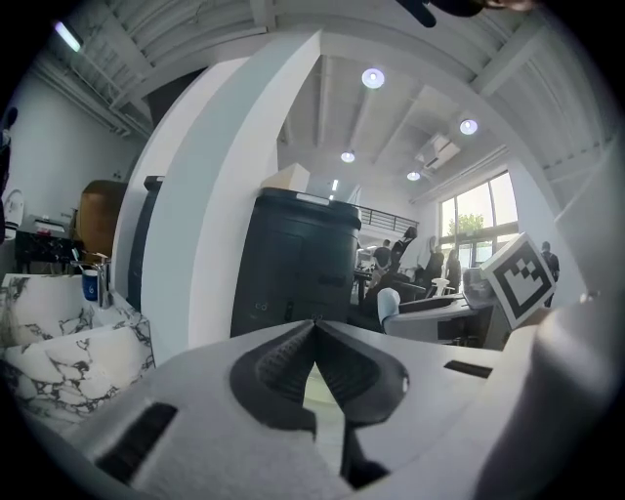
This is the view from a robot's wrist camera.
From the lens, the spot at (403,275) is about 105.2 centimetres away.
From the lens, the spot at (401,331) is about 13.5 centimetres away.
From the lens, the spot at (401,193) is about 591.8 centimetres away.
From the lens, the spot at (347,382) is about 6.7 centimetres away.
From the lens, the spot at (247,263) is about 56.9 centimetres away.
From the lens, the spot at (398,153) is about 504.1 centimetres away.
